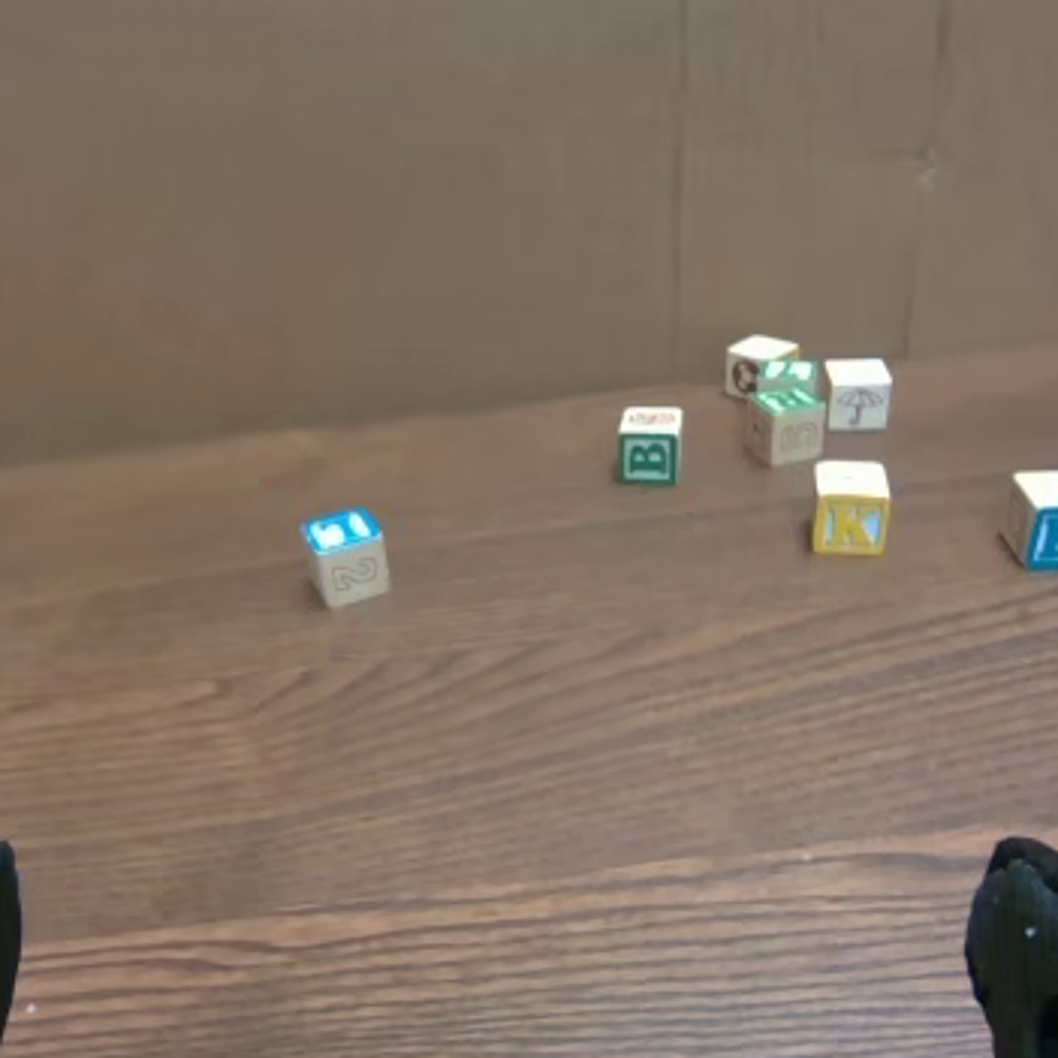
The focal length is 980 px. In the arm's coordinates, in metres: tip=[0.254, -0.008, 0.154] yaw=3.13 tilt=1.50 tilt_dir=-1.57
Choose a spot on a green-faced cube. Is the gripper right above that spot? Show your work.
Green-faced cube: at (649, 423)
Going straight down, the gripper lands: below the image
Error right in the image ≈ 0.086 m
Error up in the image ≈ 0.403 m
Image right, in the arm's axes = (cos(yaw), sin(yaw)) = (cos(3.13), sin(3.13)) = (-1.000, 0.012)
Image up, in the arm's axes = (-sin(yaw), cos(yaw)) = (-0.012, -1.000)
Move = error right × image right + error up × image up = 0.086 × (-1.000, 0.012) + 0.403 × (-0.012, -1.000) = (-0.091, -0.402) m
New position = tip + move = (0.254, -0.008) + (-0.091, -0.402) = (0.163, -0.410) m
Distance to move = √((-0.091)² + (-0.402)²) = 0.412 m
Lined up (within 0.02 m)? 0.412 ≥ 0.02, so no
